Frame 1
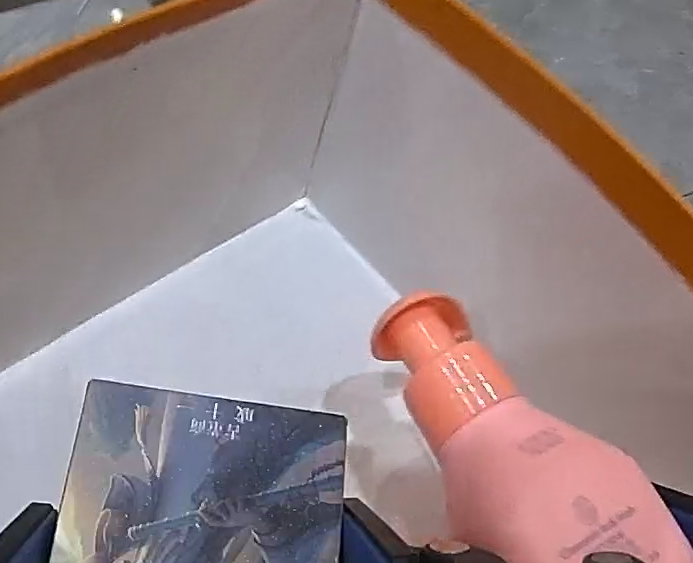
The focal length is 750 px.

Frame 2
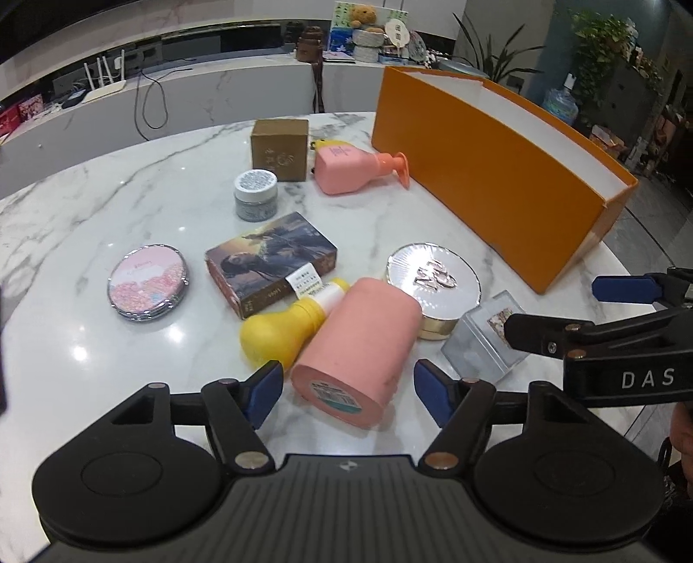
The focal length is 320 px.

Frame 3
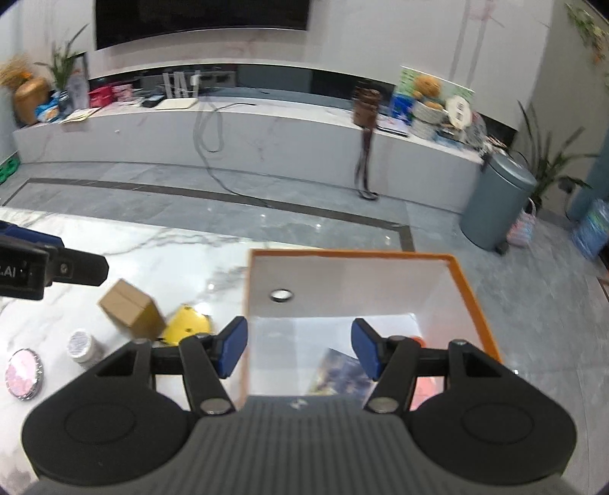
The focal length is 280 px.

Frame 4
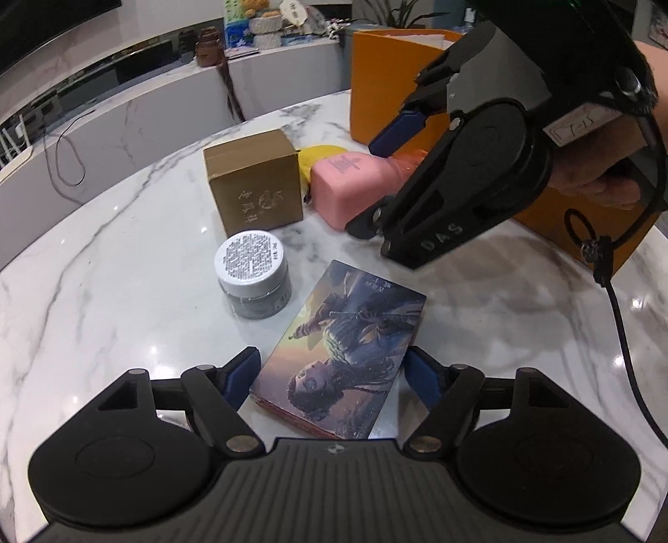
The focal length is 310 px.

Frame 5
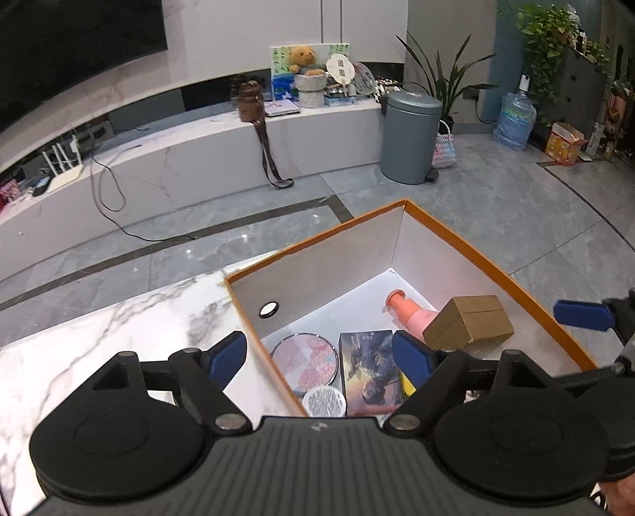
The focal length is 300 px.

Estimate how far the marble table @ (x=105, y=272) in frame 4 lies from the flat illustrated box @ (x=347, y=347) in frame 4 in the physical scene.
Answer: 20.3 centimeters
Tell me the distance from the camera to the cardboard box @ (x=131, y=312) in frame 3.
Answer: 25.3 centimeters
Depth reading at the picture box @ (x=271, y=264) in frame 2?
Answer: 22.6 centimeters
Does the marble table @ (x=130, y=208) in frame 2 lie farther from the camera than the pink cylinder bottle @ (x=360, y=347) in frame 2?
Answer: Yes
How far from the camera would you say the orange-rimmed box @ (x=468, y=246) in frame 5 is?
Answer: 27.0 centimeters
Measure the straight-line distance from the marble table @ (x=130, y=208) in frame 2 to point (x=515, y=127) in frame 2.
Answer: 53.8 centimeters
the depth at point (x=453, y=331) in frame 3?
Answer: 26.9 centimeters
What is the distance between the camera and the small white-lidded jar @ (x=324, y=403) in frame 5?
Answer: 24.2 centimeters
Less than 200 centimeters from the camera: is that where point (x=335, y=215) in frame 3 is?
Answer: Yes
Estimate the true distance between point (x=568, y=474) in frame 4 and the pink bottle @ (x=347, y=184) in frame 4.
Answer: 18.7 centimeters
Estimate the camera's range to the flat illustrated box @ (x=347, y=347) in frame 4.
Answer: 13.9 centimeters
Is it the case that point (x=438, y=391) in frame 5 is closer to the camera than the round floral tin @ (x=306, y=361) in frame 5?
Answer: Yes
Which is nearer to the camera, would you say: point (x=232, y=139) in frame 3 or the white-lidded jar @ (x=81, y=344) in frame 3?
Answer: The white-lidded jar @ (x=81, y=344) in frame 3
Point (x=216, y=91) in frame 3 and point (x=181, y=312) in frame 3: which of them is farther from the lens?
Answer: Point (x=216, y=91) in frame 3
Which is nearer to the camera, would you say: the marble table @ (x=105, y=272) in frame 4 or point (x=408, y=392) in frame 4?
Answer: Point (x=408, y=392) in frame 4
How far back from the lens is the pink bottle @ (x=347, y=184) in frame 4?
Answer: 19.3 centimeters
